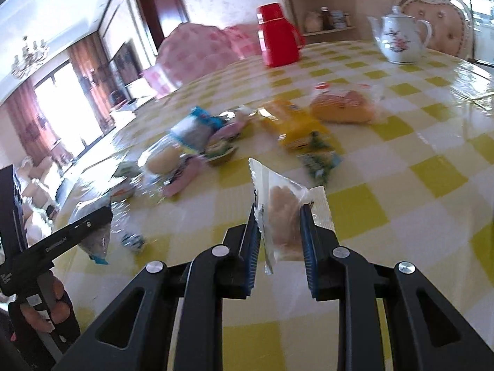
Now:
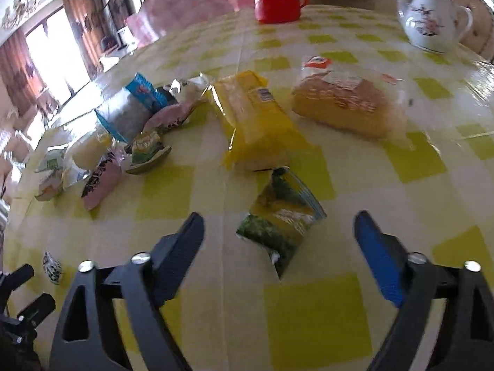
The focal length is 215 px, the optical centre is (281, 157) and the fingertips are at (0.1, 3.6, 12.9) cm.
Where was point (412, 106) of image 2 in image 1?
[384, 100]
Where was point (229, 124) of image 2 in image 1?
[279, 124]
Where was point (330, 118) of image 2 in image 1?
[335, 116]
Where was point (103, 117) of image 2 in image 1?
[175, 134]
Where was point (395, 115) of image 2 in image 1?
[373, 105]
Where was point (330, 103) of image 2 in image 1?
[333, 106]
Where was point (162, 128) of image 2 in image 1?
[225, 139]
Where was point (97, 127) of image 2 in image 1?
[171, 141]
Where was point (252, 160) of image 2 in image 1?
[297, 141]
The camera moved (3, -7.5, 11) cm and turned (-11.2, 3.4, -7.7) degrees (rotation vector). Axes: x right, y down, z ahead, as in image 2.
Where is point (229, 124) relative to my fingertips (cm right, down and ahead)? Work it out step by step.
In image 1: (279, 124)
Lens distortion: small
With the camera's turn undone = (279, 124) rotated by (11.2, -3.4, 7.7) degrees = (273, 78)
Parallax in y = 78 - 124 = -46 px
Pixels from centre = 78 - 157 = -79 px
Depth = (focal length * move down - pixels from centre * move ahead) / parallax = (215 * (-7.5) - (-79) * 11) / (-46) = (-1612.5 - (-869)) / (-46) = -743.5 / (-46) = 16.2 cm
Right of the camera = (x - centre x) * depth / focal length = (229 - 281) * 16.2 / 215 = -3.9 cm
Down from the camera = (y - centre y) * depth / focal length = (124 - 157) * 16.2 / 215 = -2.5 cm
Offset = (right, down, depth) - fingertips = (-3.9, -2.5, 16.2) - (0.1, 3.6, 12.9) = (-4.0, -6.1, 3.3) cm
If I closed now, would that point be between the fingertips? no
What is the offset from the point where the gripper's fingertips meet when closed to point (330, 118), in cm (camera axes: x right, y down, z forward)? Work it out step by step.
In image 1: (335, 116)
Lens distortion: small
With the camera's turn undone = (335, 116) rotated by (11.2, -3.4, 7.7) degrees = (332, 79)
Parallax in y = 79 - 118 = -39 px
Pixels from centre = 79 - 157 = -78 px
Depth = (focal length * move down - pixels from centre * move ahead) / parallax = (215 * (-7.5) - (-78) * 11) / (-39) = (-1612.5 - (-858)) / (-39) = -754.5 / (-39) = 19.3 cm
Right of the camera ≈ 4.5 cm
Down from the camera ≈ -3.7 cm
Offset = (right, down, depth) - fingertips = (4.5, -3.7, 19.3) - (0.1, 3.6, 12.9) = (4.4, -7.3, 6.4) cm
If I closed now, would that point be between the fingertips? no
